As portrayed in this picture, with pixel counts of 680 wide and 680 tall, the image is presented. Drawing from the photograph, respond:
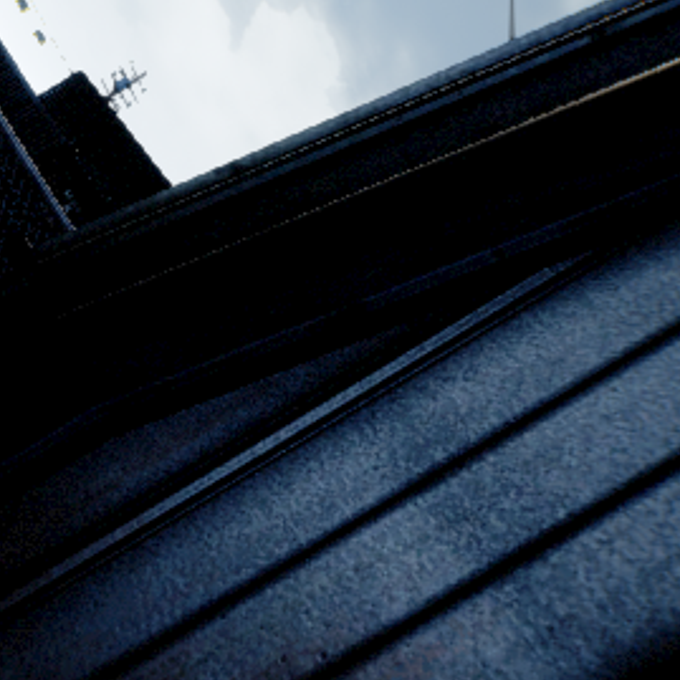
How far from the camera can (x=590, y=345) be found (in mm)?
2797

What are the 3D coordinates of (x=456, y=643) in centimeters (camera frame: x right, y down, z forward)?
(30, 85, 227)

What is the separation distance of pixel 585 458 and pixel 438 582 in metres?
0.58

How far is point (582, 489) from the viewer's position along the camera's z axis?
2492 mm

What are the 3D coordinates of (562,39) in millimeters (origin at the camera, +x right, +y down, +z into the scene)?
(745, -1045, 3173)

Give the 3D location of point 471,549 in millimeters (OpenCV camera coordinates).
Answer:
(363, 627, 2429)

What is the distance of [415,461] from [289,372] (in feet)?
1.95

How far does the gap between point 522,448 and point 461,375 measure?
338 millimetres

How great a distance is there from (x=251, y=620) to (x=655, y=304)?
1.64 meters

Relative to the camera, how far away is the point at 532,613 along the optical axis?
2.29 m

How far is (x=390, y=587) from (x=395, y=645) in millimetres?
173

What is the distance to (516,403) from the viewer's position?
271cm

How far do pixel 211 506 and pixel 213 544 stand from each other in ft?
0.47

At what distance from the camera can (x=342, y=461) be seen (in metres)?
2.69

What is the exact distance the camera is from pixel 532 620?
7.47 ft

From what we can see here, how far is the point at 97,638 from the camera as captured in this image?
8.00ft

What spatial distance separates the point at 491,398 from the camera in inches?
108

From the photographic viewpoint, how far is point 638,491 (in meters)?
2.46
